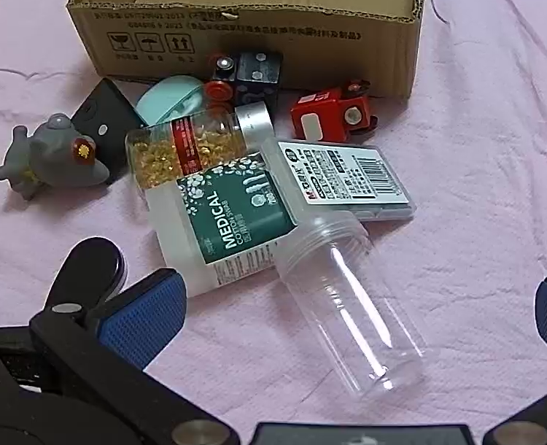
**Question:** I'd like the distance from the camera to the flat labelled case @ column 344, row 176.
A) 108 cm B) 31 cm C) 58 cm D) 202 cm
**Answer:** B) 31 cm

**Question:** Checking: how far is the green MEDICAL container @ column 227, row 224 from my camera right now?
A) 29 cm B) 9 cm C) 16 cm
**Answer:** A) 29 cm

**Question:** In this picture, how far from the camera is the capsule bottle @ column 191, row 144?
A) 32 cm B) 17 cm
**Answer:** A) 32 cm

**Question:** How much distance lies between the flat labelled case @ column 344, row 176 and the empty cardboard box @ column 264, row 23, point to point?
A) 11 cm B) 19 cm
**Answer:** A) 11 cm

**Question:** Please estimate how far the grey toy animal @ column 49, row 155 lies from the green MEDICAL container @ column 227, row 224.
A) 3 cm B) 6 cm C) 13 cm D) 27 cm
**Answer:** C) 13 cm

